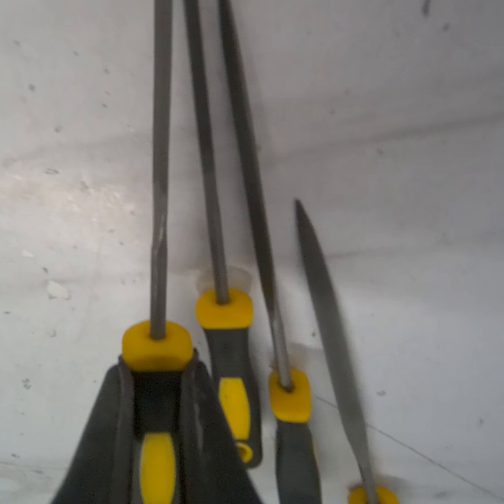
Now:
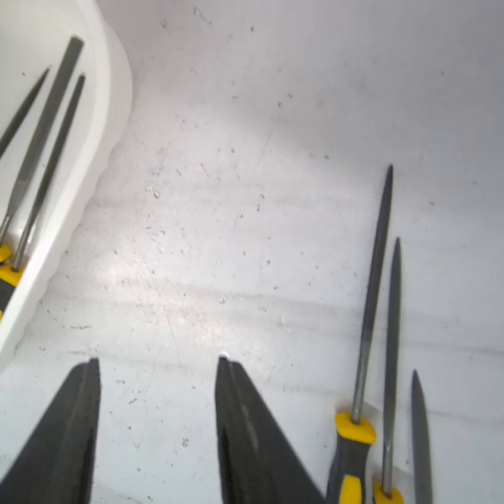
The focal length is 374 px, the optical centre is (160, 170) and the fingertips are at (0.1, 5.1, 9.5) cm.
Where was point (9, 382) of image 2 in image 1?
out of view
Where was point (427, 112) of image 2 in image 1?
out of view
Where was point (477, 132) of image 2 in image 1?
out of view
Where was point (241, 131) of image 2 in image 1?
out of view
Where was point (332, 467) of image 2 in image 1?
[210, 368]
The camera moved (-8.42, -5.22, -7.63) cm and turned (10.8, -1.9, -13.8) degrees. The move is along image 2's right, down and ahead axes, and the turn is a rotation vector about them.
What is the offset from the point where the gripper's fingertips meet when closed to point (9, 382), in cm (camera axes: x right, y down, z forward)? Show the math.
Match in image 1: out of view, so can't triangulate
Depth by eye ~ 23.6 cm
Right of the camera ~ -9.5 cm
Down from the camera ~ 12.4 cm
From the fingertips = (right, down, depth) - fingertips = (-9.5, 12.4, 23.6) - (0.1, 5.1, 9.5) = (-9.6, 7.3, 14.1) cm
If I closed now, would that point be between the fingertips? no
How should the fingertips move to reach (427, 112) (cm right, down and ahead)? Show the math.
Match in image 1: out of view, so can't triangulate
Depth by eye ~ 16.5 cm
Right of the camera ~ 11.8 cm
Down from the camera ~ -2.4 cm
From the fingertips = (right, down, depth) - fingertips = (11.8, -2.4, 16.5) - (0.1, 5.1, 9.5) = (11.7, -7.5, 7.0) cm
If I closed now, would that point be between the fingertips? no
